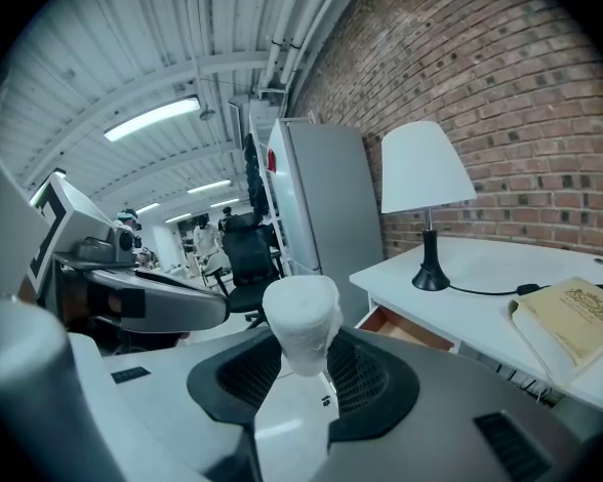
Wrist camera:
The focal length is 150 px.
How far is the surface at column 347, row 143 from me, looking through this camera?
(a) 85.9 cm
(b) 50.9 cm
a
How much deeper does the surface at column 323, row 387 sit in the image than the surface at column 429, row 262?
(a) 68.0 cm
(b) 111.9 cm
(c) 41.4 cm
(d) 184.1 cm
c
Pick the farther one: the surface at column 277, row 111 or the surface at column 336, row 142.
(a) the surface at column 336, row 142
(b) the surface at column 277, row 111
b
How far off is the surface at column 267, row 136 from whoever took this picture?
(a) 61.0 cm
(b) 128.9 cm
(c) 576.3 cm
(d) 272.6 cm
b
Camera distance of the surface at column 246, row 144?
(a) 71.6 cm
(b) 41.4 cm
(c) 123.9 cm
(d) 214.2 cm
c
